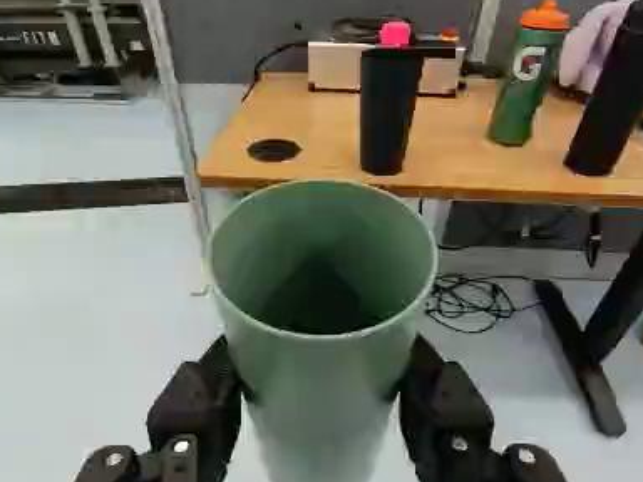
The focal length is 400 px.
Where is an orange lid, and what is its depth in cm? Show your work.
Location: (545, 15)
Opposite edges: (523, 13), (566, 13)
Span in pixels = 566 - 523 = 43 px
Real span ≈ 6.3 cm
Depth = focal length × real span / span in pixels = 400 × 6.3 / 43 = 58.6 cm
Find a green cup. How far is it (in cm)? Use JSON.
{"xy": [325, 265], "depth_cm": 18.5}
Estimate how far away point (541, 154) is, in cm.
69.3
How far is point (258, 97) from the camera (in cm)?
91.1
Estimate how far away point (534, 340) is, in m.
1.242
